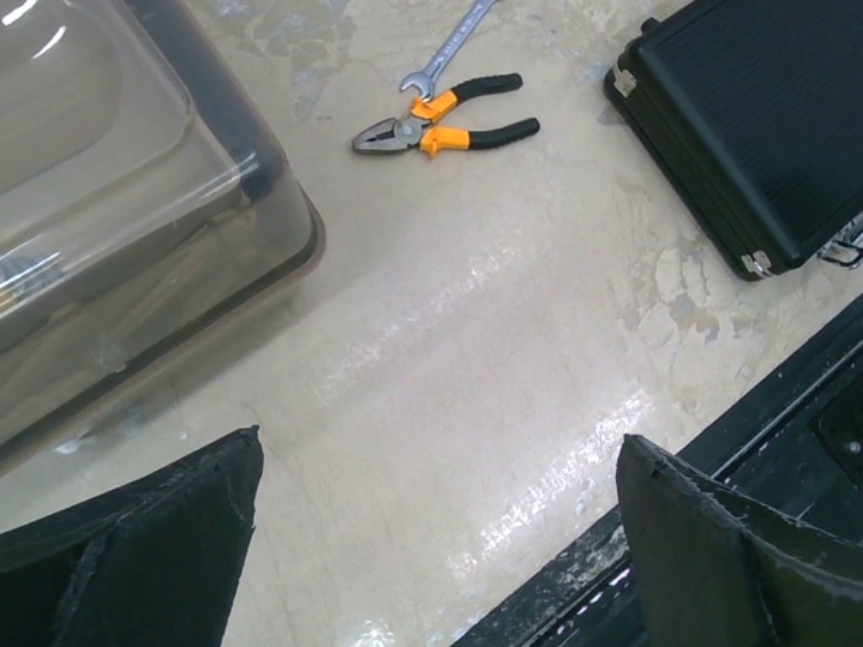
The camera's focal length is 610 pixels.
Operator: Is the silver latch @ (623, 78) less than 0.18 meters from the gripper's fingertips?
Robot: No.
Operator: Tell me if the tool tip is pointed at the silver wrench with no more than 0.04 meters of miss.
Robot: No.
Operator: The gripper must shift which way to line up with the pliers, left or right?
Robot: Left.
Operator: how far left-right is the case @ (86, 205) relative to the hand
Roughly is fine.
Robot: Left 0.12 meters.
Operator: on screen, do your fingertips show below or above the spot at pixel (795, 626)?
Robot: Above.
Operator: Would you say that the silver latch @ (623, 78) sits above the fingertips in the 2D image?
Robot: Yes.
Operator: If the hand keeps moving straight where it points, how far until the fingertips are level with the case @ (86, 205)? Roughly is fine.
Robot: ~0.09 meters.
